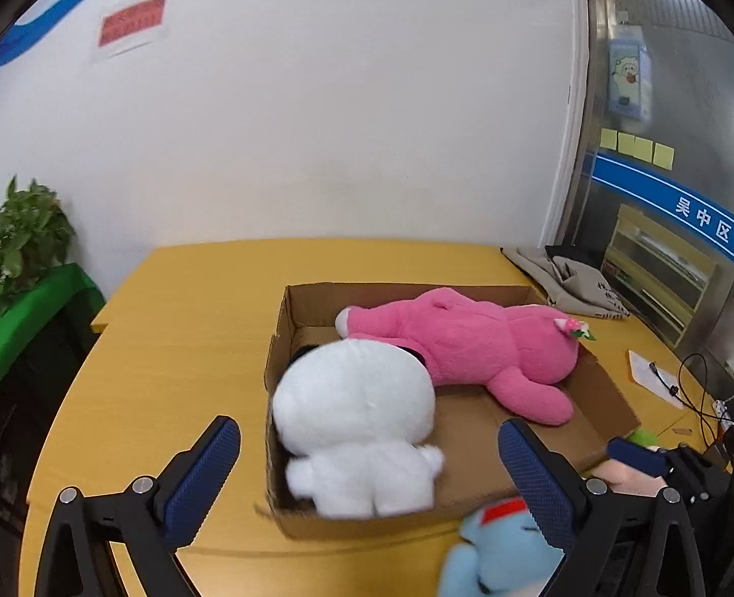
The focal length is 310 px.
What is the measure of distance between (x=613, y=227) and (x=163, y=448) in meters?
1.308

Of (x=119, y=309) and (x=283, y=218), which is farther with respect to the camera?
(x=283, y=218)

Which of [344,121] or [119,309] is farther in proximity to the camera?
[344,121]

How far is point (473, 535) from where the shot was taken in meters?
0.210

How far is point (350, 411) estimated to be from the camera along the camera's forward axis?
0.778 ft

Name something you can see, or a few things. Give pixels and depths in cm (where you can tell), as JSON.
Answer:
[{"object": "pink plush", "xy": [475, 348], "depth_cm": 36.6}, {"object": "grey bag", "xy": [571, 282], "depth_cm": 69.5}, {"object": "potted plant", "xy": [19, 241]}, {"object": "red cap", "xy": [504, 510], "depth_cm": 20.8}, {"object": "open cardboard box", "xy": [602, 399], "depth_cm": 35.2}, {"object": "white plush", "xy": [359, 423], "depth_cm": 23.5}]

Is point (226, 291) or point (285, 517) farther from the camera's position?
point (226, 291)

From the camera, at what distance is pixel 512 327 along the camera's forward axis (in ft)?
1.320

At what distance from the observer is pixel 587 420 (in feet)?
1.220

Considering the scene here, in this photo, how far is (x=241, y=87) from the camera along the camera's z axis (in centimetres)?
62.2

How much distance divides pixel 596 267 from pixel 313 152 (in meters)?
1.015

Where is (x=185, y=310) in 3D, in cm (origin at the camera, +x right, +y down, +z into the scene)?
(-35.0, 1.6, 53.4)

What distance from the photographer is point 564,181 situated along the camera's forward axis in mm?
922

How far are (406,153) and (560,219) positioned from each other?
65.2 centimetres

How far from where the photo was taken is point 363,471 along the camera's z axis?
223 mm

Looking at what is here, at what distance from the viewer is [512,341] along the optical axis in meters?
0.389

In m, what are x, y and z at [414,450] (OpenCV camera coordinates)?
(0.041, 0.131, 0.246)

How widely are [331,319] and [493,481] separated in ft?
1.120
